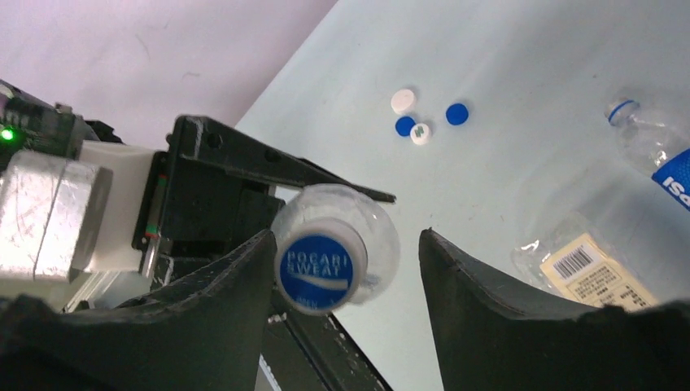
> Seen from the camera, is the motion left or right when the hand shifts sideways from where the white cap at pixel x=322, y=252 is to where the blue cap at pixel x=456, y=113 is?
Right.
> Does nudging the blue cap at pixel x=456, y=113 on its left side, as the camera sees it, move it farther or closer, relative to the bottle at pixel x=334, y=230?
Farther.
